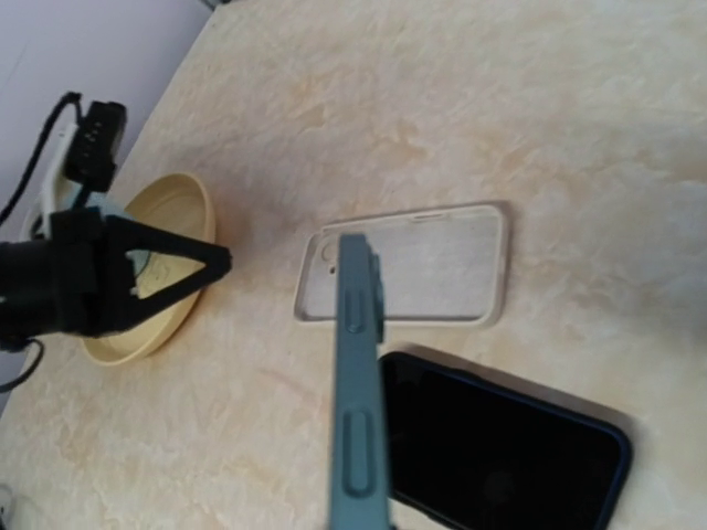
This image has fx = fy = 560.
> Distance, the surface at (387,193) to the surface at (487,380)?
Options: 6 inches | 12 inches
6 inches
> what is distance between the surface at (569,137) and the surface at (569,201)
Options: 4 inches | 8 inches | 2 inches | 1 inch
2 inches
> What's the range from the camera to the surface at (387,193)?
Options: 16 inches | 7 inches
16 inches
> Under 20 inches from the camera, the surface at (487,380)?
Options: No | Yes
Yes
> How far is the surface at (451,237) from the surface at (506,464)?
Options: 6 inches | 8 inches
6 inches
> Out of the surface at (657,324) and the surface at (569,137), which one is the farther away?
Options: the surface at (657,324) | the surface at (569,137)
the surface at (569,137)
